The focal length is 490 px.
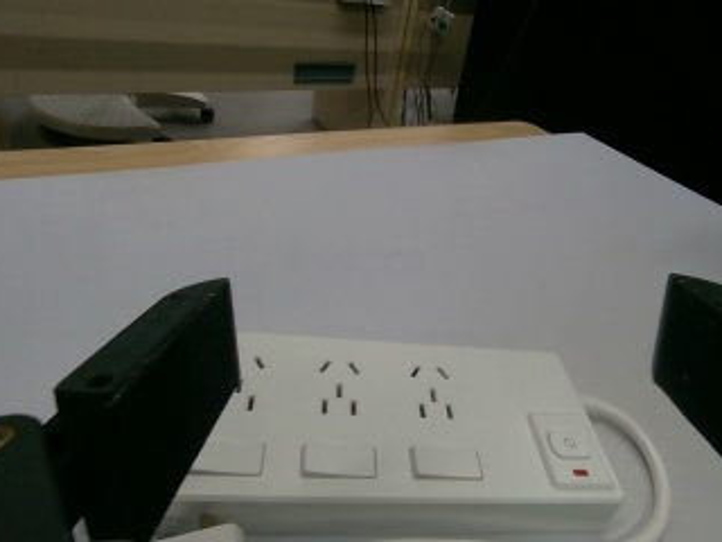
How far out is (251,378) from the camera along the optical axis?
223 millimetres

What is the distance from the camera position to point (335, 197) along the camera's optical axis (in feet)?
1.373

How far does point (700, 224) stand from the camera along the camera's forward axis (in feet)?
1.572

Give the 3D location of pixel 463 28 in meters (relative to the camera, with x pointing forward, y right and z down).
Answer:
(1.577, 0.337, -0.793)

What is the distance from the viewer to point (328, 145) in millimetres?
541

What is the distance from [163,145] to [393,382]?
1.237ft

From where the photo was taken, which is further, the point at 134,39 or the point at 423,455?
the point at 134,39

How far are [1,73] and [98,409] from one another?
1.453 metres

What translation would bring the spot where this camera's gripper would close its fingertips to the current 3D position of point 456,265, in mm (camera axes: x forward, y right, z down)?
(248, 55, -12)

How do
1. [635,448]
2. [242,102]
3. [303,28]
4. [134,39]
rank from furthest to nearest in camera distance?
[242,102] > [303,28] > [134,39] > [635,448]

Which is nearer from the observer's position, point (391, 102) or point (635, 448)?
point (635, 448)

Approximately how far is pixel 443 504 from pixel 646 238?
363 mm

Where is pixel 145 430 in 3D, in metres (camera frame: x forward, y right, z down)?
(0.071, -0.030, 0.022)

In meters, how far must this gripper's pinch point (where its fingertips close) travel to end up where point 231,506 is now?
0.122

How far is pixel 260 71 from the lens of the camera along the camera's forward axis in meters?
1.435

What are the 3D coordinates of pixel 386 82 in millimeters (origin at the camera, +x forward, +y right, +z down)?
(1621, 88, -625)

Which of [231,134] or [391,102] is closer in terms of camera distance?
[391,102]

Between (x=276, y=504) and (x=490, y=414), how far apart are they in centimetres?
10.2

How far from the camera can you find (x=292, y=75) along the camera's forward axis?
4.864ft

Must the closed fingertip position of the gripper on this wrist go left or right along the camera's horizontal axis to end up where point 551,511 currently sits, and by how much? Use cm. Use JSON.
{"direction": "right", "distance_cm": 6.1}

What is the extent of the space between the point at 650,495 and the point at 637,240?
0.274m

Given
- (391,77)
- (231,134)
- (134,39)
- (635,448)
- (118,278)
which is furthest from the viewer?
(231,134)

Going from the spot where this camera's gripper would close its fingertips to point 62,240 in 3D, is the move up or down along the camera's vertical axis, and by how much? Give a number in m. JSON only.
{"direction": "up", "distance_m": 0.027}

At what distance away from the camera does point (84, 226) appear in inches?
13.39

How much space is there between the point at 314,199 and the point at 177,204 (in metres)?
0.106

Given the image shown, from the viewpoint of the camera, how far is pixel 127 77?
1305 mm

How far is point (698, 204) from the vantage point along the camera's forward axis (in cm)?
52.2
